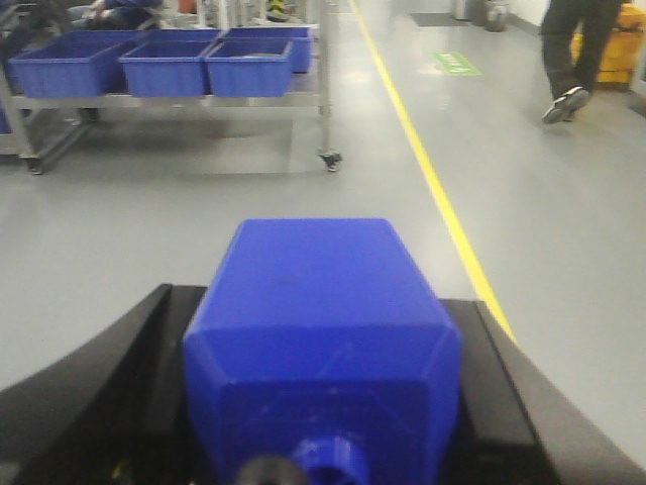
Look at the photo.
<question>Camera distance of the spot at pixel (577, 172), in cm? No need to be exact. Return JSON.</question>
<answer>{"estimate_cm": 233}</answer>
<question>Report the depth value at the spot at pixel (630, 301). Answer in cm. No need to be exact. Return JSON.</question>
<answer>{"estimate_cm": 156}</answer>
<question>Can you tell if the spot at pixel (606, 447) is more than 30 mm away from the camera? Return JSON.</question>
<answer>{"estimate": true}</answer>
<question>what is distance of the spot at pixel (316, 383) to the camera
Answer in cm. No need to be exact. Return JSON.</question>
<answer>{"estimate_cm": 7}</answer>
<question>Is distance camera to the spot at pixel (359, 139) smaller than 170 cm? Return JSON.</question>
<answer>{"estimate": false}</answer>
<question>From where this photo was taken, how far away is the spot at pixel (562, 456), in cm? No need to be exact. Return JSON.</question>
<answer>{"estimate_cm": 7}</answer>
